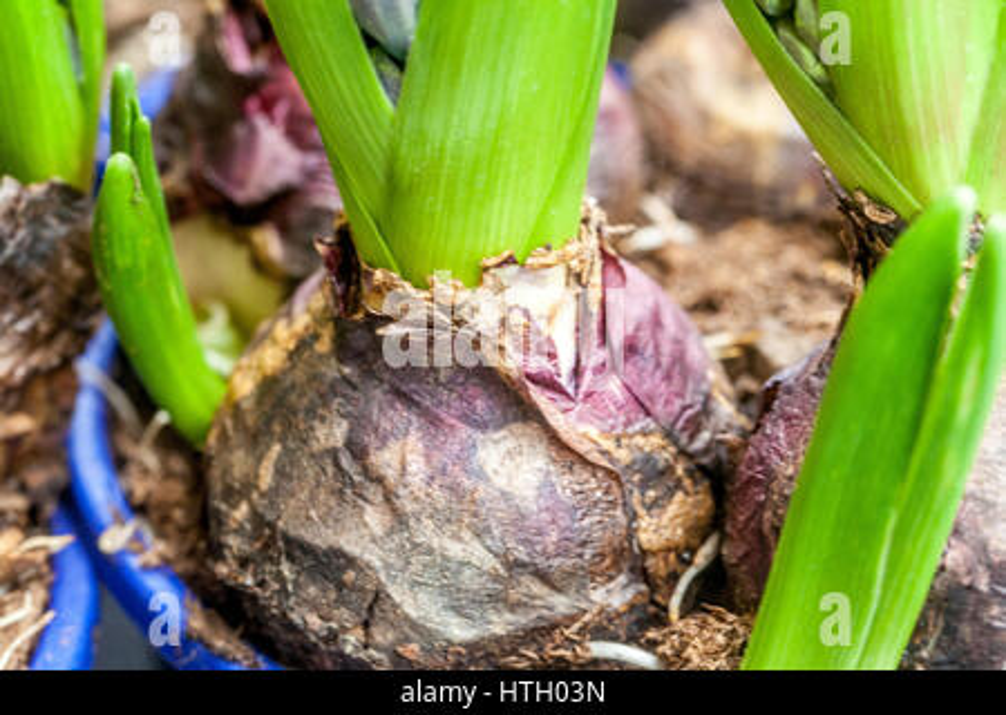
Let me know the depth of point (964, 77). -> 16.1 cm.
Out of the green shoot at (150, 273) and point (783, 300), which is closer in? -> The green shoot at (150, 273).
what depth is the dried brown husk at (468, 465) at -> 17.6 cm.
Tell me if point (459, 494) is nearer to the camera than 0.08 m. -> No.
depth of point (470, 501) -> 17.6 cm.
